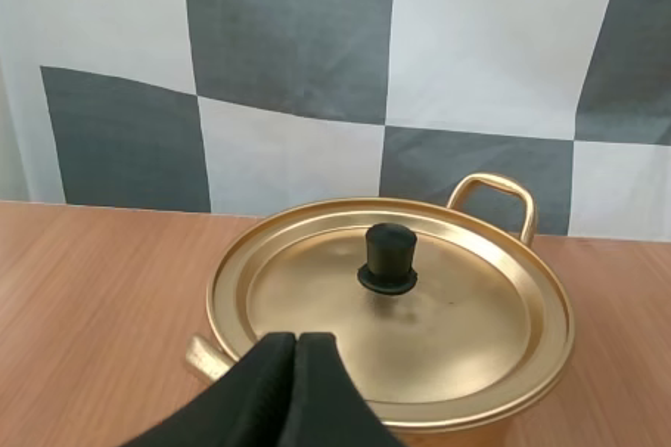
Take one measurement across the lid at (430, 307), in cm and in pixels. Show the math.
Physical size ~ 16.4 cm
Opposite edges: (221, 345), (560, 284)
Size in pixels = sqrt((560 - 221)**2 + (345 - 284)**2) = 344 px
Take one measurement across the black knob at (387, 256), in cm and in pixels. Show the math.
Physical size ~ 3.3 cm
Opposite edges: (387, 223), (387, 294)
Size in pixels = 294 - 223 = 71 px
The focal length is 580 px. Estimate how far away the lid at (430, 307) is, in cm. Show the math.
Distance from the camera = focal length * physical size / size in pixels = 580 * 16.4 / 344 = 27.7 cm
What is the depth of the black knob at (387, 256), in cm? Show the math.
Distance from the camera = focal length * physical size / size in pixels = 580 * 3.3 / 71 = 27.0 cm
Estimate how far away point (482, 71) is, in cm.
44.3
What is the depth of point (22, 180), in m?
0.549
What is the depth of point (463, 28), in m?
0.432
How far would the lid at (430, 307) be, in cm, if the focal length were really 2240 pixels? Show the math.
Distance from the camera = focal length * physical size / size in pixels = 2240 * 16.4 / 344 = 106.8 cm
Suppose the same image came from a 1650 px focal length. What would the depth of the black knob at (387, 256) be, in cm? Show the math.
Distance from the camera = focal length * physical size / size in pixels = 1650 * 3.3 / 71 = 76.7 cm
